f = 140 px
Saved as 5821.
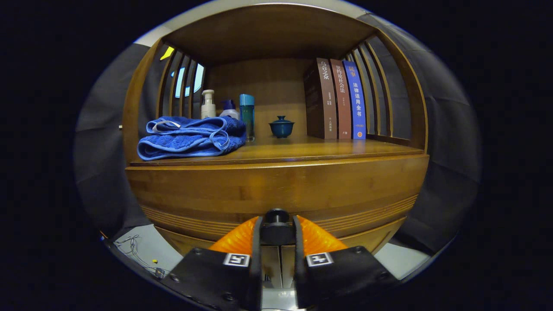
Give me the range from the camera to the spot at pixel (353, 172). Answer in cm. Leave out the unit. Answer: 13.3
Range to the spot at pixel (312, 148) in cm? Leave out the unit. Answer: 19.9
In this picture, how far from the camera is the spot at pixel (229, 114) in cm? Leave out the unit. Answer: 36.0
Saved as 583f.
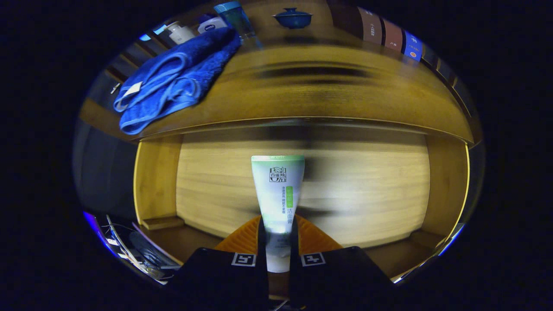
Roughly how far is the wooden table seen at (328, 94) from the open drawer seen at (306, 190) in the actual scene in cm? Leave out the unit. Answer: 13.6
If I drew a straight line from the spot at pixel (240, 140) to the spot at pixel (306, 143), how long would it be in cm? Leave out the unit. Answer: 10.0
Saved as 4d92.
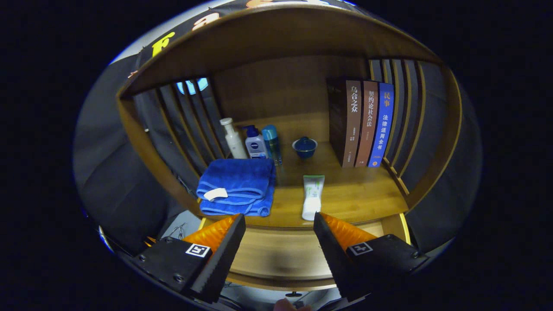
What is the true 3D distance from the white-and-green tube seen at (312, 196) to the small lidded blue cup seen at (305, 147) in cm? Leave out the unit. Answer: 18.2
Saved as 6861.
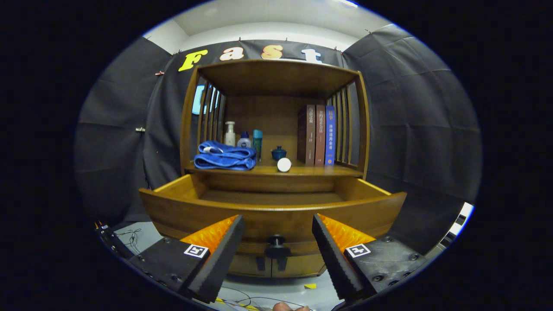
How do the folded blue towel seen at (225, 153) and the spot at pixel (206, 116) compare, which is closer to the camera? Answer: folded blue towel seen at (225, 153)
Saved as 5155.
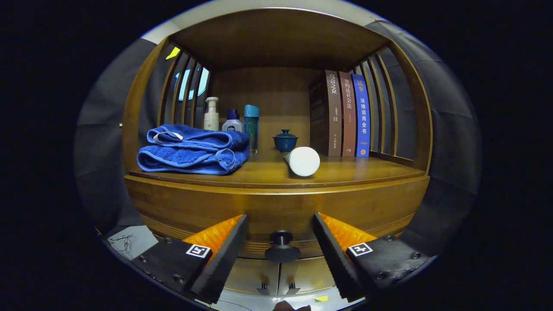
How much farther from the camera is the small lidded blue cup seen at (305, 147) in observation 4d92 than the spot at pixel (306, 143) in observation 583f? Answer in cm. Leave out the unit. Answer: 22.4
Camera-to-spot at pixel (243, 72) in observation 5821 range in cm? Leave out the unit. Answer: 42.0
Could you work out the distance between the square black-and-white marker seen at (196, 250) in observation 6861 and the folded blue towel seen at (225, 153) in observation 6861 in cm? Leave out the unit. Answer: 36.7
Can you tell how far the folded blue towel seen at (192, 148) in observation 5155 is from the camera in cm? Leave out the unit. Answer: 16.8
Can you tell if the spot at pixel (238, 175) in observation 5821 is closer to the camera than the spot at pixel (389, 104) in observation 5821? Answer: Yes.
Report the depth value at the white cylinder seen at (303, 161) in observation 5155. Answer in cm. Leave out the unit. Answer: 16.3
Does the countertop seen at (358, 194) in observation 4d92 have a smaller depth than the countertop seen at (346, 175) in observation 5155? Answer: No.
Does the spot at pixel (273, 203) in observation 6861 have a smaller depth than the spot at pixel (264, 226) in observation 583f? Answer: No.
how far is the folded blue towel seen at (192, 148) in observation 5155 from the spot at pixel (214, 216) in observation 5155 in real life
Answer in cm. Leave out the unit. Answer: 10.7
